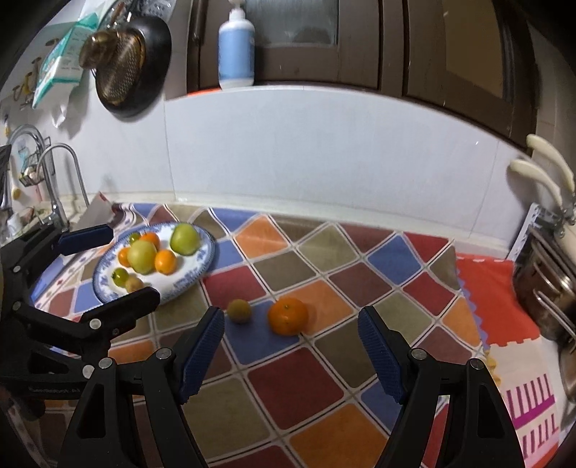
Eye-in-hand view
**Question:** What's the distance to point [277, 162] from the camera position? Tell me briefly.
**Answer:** About 33.1cm from the camera.

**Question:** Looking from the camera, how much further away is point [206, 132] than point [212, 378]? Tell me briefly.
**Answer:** By about 14.0cm.

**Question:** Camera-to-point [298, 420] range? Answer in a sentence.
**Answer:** Point [298, 420] sits about 14.9cm away.

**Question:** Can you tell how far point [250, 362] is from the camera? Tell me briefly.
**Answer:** Around 19.6cm.

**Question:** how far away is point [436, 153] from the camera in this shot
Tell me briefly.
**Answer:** About 26.6cm from the camera.

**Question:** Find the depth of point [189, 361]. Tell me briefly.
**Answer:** 6.9cm or so.

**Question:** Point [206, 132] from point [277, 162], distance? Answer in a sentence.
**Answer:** It's about 13.4cm.

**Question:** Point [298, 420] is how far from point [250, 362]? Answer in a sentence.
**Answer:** They're about 7.5cm apart.

